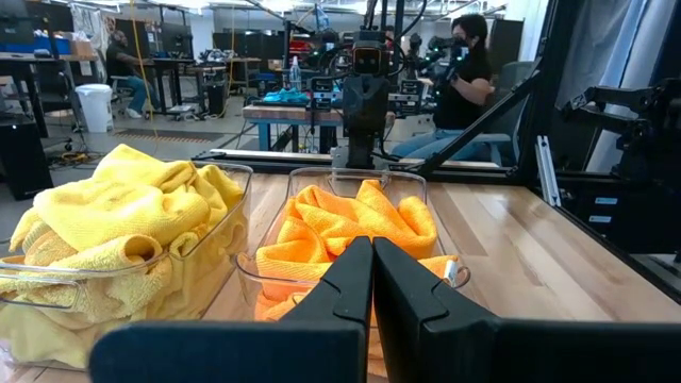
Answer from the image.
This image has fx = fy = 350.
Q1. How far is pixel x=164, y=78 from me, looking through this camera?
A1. 486.6 cm

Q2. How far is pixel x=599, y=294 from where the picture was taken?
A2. 39.7 cm

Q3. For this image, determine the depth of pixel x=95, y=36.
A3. 396.8 cm

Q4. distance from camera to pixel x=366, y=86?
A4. 56.1 cm

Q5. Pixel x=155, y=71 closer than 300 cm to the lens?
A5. no

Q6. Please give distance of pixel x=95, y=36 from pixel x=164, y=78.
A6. 97.9 cm

